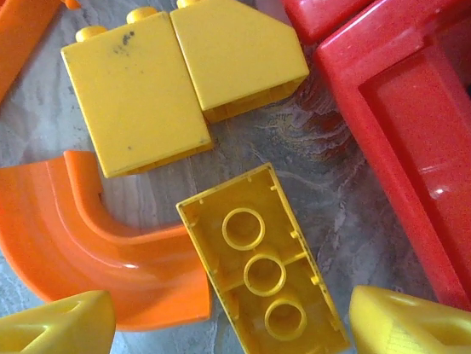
Question: From the fingertips, how far forward (along the gripper axis) is the yellow rectangular plastic lego brick at (241,224)? I need it in cm.
Answer: ~1.9 cm

Question: From the jaws, how far left or right is the curved orange lego at (63,244)? I need it in cm.
Answer: Left by 5.9 cm

Question: How far does the hand have to reach forward to get level with the curved orange lego at (63,244)? I need it in cm.
Answer: ~2.6 cm

Question: Sideways adjustment for the yellow rectangular plastic lego brick at (241,224)? I need it in cm.
Answer: Right by 0.3 cm

